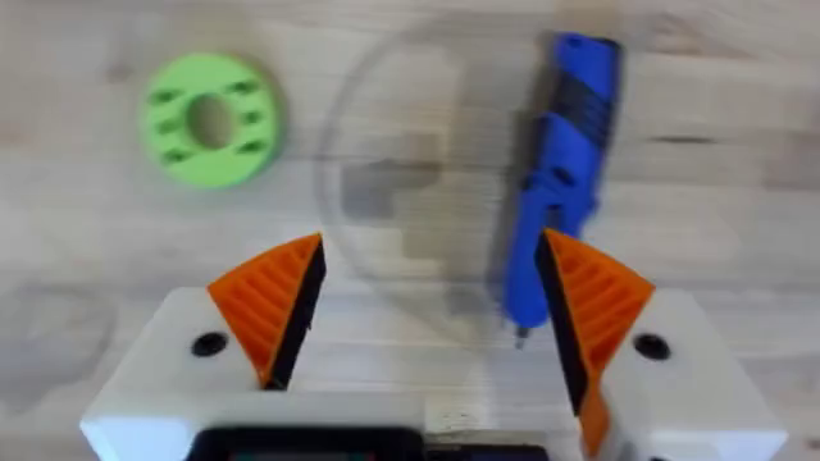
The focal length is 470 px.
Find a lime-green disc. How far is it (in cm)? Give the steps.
Pixel: (214, 76)
Opposite edges: (141, 121), (278, 121)
Span in the image = 278 - 141 = 137 px
Real span ≈ 9.2 cm
Depth = focal length * real span / span in the image = 470 * 9.2 / 137 = 31.6 cm
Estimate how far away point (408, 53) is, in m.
0.325
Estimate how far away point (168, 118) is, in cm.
31.4
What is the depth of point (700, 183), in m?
0.355
